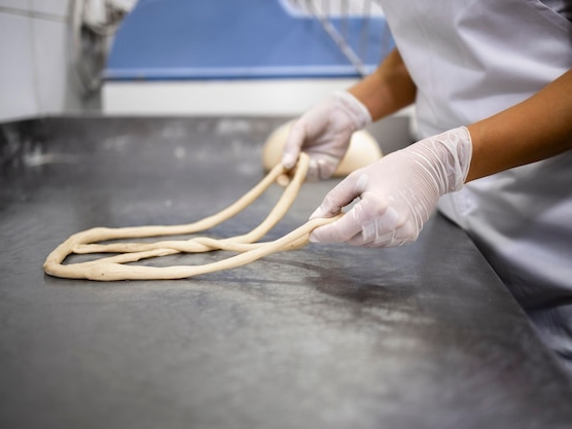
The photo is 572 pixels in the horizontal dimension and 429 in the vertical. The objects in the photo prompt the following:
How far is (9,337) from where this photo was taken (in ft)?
1.54

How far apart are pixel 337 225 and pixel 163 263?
0.25 metres

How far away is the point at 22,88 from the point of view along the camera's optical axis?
56.4 inches

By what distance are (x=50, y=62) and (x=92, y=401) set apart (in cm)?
153

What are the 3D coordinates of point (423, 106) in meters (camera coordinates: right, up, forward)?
(0.27, 0.21, 0.97)

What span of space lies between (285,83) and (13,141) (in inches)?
32.4

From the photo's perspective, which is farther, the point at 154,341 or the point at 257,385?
the point at 154,341

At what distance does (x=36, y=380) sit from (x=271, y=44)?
142cm

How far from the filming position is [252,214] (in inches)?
37.1

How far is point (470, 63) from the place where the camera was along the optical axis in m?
0.78

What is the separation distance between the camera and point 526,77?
0.72 metres

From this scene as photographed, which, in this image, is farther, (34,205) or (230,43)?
(230,43)

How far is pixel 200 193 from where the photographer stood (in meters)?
1.09

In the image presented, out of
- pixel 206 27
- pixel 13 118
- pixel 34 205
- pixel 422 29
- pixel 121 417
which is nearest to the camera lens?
pixel 121 417

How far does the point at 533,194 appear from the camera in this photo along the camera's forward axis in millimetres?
765

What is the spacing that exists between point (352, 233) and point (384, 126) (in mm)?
1079

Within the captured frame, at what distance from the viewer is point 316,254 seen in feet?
2.32

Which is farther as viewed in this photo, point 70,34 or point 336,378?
point 70,34

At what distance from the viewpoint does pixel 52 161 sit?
4.87 feet

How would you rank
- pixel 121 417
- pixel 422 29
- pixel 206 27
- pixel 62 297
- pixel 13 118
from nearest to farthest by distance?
1. pixel 121 417
2. pixel 62 297
3. pixel 422 29
4. pixel 13 118
5. pixel 206 27

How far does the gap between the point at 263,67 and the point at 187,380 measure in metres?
1.41

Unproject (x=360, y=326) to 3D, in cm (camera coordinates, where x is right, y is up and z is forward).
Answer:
(7, -11, 48)

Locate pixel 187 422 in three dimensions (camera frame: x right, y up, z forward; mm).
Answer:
(-67, -142, 345)
